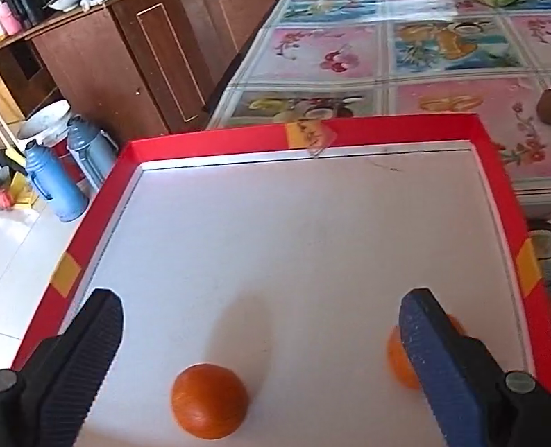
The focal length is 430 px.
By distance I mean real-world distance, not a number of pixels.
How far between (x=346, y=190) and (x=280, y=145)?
0.061 meters

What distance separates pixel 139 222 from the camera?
28.5 cm

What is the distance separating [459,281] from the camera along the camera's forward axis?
20.3 cm

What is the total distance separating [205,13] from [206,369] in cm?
143.3

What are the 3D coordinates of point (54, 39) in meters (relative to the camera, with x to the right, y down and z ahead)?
(-0.814, -0.665, 1.311)

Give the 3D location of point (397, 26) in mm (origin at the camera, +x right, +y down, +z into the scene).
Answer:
(140, -219, 430)

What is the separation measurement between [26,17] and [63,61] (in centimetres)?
23.7

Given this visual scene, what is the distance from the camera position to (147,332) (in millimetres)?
223

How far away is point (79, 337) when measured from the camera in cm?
8.6

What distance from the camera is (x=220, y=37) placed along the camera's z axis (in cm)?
141.4

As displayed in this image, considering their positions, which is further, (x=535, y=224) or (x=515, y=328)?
(x=535, y=224)

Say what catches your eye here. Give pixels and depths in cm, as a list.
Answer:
- matt white tray [320,213]: 25.8 cm

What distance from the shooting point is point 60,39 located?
4.303ft

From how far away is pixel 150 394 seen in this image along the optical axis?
0.196 m

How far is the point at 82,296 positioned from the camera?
24.8cm

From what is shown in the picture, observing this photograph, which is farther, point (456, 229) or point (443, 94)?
point (443, 94)

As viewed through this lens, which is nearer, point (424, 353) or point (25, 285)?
point (424, 353)

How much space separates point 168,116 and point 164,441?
1.505 meters
